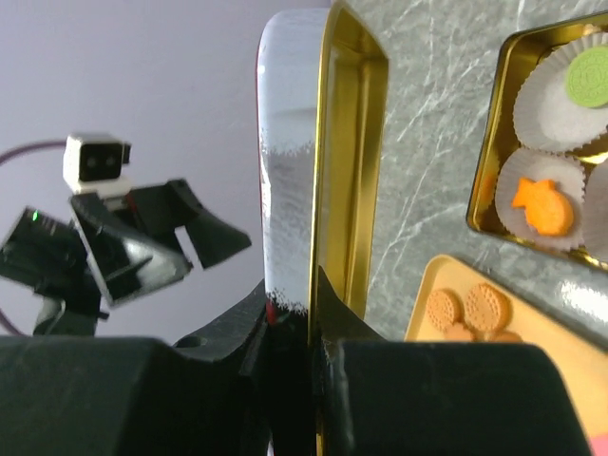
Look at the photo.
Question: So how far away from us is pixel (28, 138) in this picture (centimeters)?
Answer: 64.0

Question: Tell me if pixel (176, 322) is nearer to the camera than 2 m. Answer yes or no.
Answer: Yes.

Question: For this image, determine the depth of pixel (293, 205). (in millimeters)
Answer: 78

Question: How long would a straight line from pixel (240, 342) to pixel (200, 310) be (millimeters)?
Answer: 843

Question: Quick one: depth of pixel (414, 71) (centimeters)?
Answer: 50.0

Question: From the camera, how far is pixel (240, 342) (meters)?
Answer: 0.074

